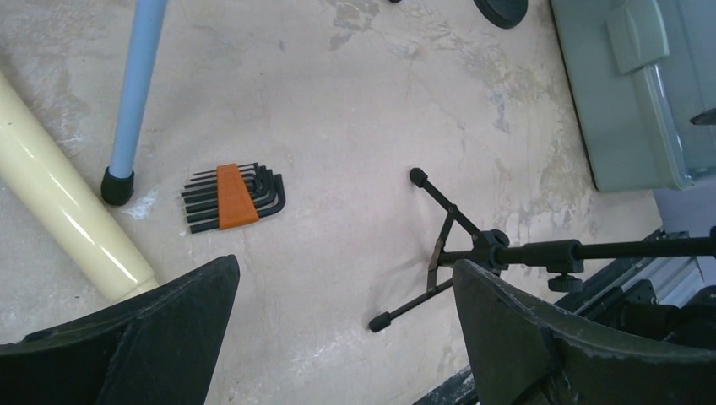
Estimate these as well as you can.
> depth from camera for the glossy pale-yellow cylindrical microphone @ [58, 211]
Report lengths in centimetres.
~22.0 cm
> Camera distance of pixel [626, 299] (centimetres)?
~54.2 cm
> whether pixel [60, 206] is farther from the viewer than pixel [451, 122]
No
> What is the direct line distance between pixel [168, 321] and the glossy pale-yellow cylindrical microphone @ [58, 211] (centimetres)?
~18.6 cm
